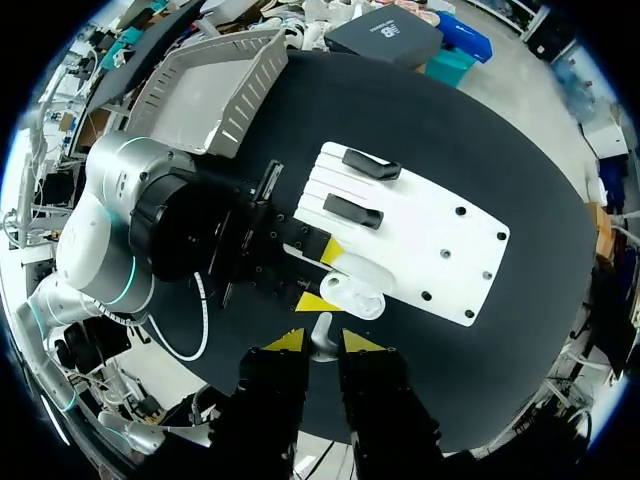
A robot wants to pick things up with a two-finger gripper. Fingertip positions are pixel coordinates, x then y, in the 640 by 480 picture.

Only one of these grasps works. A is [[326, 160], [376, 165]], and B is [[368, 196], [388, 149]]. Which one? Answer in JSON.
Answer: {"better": "B", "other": "finger_hits_object"}

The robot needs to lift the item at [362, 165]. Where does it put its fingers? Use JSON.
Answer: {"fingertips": [[364, 184], [376, 154]]}

